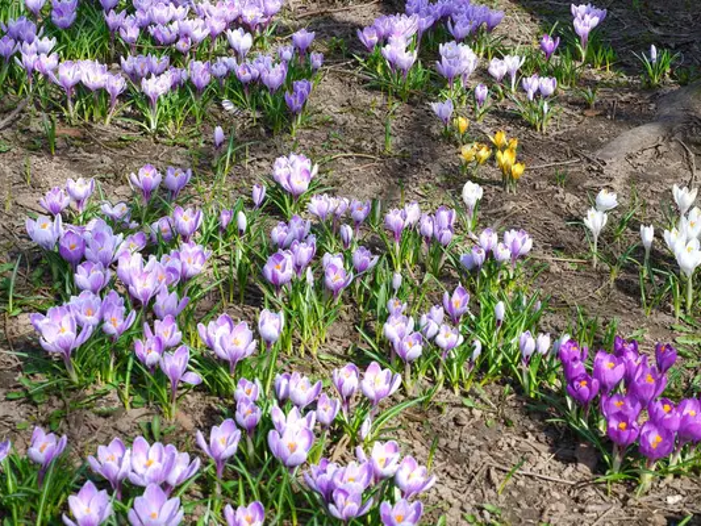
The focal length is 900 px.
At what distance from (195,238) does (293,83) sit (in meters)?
1.13

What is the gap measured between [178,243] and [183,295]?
33 cm

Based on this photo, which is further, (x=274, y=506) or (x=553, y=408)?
(x=553, y=408)

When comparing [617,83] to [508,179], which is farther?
[617,83]

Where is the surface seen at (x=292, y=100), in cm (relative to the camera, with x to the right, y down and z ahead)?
(-26, -72, 401)

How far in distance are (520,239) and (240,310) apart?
102 centimetres

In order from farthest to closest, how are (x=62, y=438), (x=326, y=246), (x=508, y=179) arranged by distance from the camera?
(x=508, y=179)
(x=326, y=246)
(x=62, y=438)

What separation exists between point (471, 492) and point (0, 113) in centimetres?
272

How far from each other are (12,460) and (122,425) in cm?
33

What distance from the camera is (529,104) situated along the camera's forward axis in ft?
14.6

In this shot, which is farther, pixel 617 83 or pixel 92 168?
pixel 617 83

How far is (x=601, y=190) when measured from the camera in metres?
3.83

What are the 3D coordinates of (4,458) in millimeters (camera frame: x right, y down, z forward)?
(-826, 467, 2162)

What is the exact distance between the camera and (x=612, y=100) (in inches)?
187

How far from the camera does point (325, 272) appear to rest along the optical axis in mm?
2946

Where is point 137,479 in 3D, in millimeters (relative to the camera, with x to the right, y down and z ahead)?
(-488, 495, 2069)

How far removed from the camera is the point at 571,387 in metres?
2.59

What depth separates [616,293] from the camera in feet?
11.0

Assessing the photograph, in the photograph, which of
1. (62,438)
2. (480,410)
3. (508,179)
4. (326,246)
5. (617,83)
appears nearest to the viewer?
(62,438)

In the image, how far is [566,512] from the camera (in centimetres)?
244

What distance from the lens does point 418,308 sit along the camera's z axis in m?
3.12

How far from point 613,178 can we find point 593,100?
30.7 inches

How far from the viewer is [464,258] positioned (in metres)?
3.20
